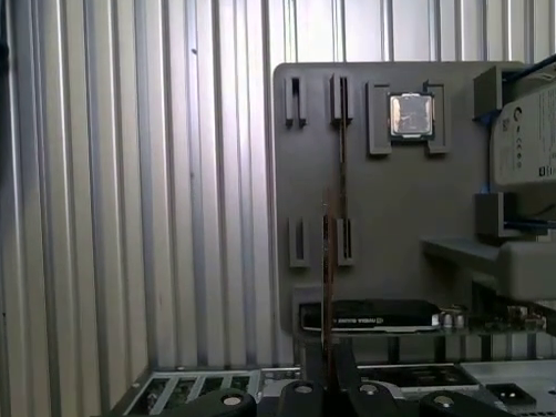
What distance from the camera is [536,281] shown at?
20.8 centimetres

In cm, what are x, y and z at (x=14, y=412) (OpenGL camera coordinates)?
(-21.0, -16.3, -35.0)

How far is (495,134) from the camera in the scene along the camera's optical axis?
0.33 metres

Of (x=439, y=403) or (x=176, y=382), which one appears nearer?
(x=439, y=403)

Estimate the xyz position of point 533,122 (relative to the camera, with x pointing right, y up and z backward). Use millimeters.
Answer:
(168, 57, -282)

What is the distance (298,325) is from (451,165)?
0.17 m

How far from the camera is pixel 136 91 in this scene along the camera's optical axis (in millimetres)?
350

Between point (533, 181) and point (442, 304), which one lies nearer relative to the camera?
point (533, 181)

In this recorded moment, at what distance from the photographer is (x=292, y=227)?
13.16 inches

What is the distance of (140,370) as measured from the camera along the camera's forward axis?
0.35m

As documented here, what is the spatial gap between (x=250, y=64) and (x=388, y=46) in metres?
0.11

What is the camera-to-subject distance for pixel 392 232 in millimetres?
344

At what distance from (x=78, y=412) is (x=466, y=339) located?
32.2 centimetres

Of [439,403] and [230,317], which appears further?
[230,317]

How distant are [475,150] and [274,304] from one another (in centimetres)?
20.2

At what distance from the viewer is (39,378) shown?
35.0 cm

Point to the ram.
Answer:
(325, 272)

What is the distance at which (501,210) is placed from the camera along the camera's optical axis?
306mm
